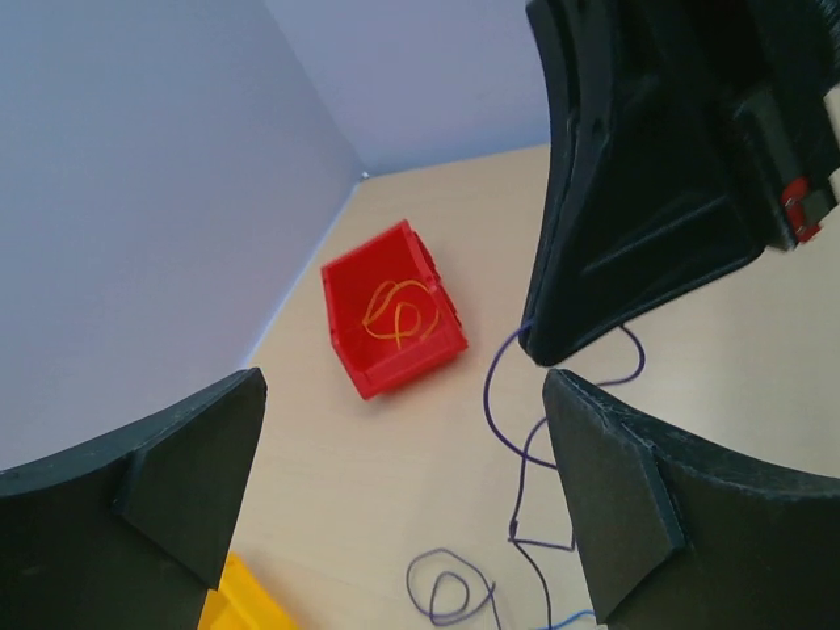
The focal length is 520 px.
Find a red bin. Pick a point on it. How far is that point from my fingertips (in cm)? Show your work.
Where the fingertips would meet: pixel (403, 378), depth: about 14.9 cm
Red bin: pixel (395, 324), depth: about 60.2 cm
Forward = object depth - fingertip depth = 60.2 - 14.9 = 45.3 cm
Right of the fingertips: about -2.7 cm
Down from the fingertips: about -1.3 cm
Straight-line distance = sqrt(forward^2 + right^2 + down^2) = sqrt(45.3^2 + (-2.7)^2 + (-1.3)^2) = 45.4 cm
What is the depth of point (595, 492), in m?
0.110
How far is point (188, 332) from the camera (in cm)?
63.6
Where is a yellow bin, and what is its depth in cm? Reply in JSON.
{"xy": [240, 604], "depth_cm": 40.7}
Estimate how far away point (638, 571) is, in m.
0.088
